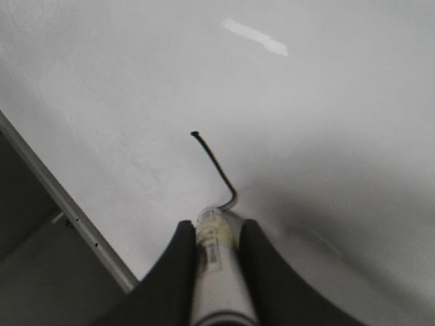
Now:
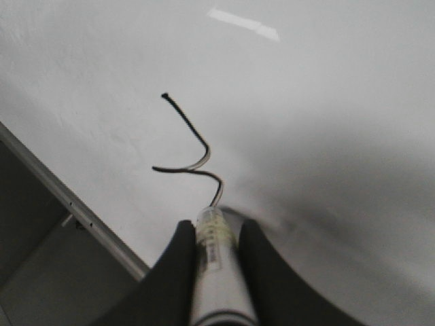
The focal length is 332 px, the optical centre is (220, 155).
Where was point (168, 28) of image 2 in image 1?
[208, 74]
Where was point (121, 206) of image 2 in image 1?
[131, 233]
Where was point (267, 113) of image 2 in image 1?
[301, 175]
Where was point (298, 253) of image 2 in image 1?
hidden
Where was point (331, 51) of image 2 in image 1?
[378, 131]
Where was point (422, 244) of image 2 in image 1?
out of view
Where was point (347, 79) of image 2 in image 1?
[391, 160]
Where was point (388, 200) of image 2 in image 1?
[418, 282]
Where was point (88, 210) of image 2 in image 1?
[95, 230]
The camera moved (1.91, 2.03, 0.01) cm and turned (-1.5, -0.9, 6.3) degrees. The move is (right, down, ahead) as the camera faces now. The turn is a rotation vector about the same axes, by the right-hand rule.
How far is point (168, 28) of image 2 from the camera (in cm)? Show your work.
In image 1: (208, 74)
Lens distortion: small
With the camera's turn undone = (208, 74) rotated by (1.5, 0.9, -6.3) degrees = (204, 66)
Parallax in y = 66 - 28 = 38 px
Pixels from centre = 66 - 155 = -89 px
Depth = (focal length * move down - pixels from centre * move ahead) / parallax = (332 * 2.03 - (-89) * 0.01) / 38 = (673.96 - (-0.89)) / 38 = 674.85 / 38 = 17.8 cm
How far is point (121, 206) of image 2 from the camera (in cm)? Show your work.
In image 1: (131, 233)
Lens distortion: small
With the camera's turn undone = (131, 233) rotated by (1.5, 0.9, -6.3) degrees = (146, 233)
Parallax in y = 233 - 206 = 27 px
Pixels from centre = 233 - 155 = 78 px
Depth = (focal length * move down - pixels from centre * move ahead) / parallax = (332 * 2.03 - 78 * 0.01) / 27 = (673.96 - 0.78) / 27 = 673.18 / 27 = 24.9 cm
